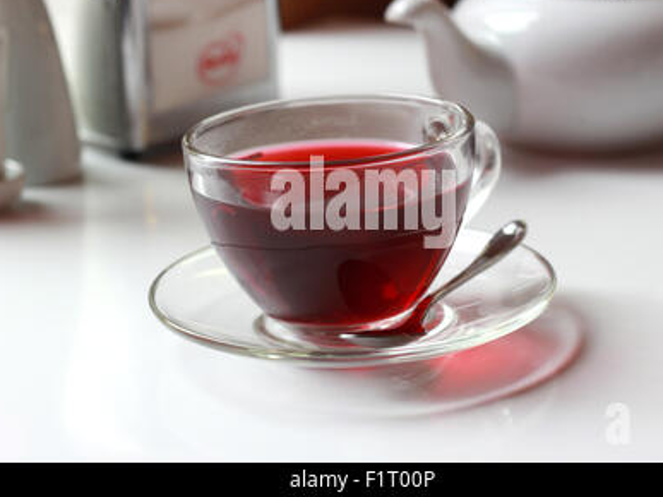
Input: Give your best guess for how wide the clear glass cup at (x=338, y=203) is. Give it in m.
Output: 0.100 meters
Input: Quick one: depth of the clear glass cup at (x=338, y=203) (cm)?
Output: 63.0 centimeters
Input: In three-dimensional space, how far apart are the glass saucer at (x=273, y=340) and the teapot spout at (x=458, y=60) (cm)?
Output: 26.1 centimeters
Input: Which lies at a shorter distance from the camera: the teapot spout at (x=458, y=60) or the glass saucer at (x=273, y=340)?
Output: the glass saucer
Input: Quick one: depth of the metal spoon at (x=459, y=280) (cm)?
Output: 67.4 centimeters
